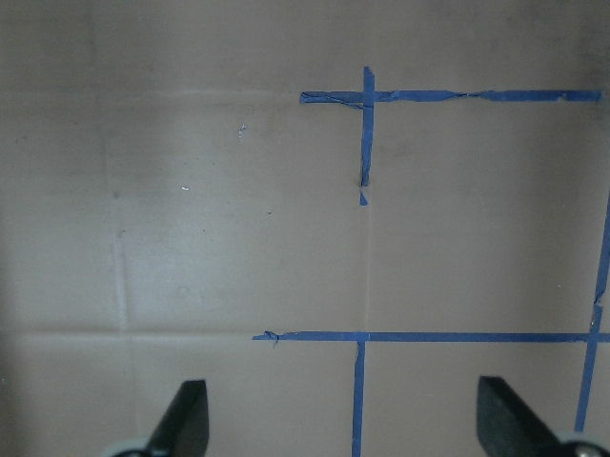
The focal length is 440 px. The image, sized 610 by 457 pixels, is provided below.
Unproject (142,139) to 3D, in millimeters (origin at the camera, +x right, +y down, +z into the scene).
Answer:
(-157, -85, 423)

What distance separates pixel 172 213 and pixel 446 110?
281 millimetres

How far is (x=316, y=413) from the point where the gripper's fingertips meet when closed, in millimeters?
355

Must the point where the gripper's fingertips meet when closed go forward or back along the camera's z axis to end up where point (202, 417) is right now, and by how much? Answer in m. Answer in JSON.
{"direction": "back", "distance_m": 0.022}

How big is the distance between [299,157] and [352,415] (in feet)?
0.93

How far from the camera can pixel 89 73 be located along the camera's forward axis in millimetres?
411

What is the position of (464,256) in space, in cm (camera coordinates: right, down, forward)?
(15.7, 2.8, 44.2)

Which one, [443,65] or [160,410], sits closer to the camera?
[443,65]

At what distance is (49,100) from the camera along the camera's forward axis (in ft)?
1.37

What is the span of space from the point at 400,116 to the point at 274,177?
13.2cm

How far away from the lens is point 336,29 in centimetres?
39.9

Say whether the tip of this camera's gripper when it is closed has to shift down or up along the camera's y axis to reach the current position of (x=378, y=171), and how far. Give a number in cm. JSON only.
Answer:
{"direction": "up", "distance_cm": 11.2}

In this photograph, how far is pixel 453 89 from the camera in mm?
408

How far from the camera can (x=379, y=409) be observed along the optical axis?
481 mm

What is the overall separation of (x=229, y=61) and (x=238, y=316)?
251mm

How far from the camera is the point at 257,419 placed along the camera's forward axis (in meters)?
0.49

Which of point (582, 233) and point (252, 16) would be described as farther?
point (582, 233)

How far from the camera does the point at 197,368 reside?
475mm

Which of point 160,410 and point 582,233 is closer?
point 582,233

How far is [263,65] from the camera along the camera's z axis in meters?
0.41

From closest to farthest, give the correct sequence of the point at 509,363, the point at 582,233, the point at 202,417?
the point at 202,417 < the point at 582,233 < the point at 509,363

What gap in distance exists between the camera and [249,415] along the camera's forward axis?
1.598 feet

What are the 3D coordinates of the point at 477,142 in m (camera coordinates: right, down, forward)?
(0.160, -0.081, 0.418)

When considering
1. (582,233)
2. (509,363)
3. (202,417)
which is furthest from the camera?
(509,363)

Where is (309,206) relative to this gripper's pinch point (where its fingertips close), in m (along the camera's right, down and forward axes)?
(-0.010, -0.080, 0.274)

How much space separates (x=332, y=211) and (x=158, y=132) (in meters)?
0.18

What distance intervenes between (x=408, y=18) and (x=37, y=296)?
0.46 metres
